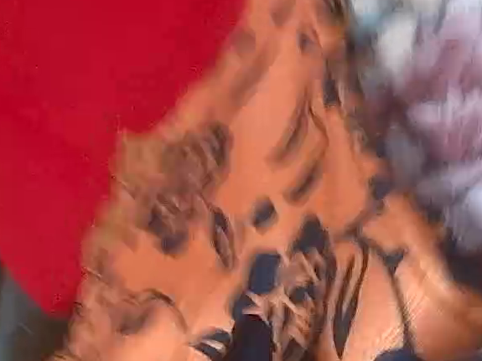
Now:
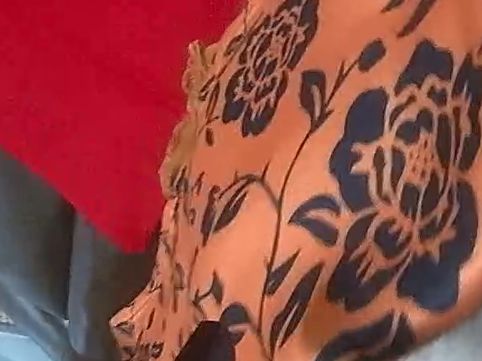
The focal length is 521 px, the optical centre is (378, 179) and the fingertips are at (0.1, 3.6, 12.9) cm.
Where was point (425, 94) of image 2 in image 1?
[310, 264]
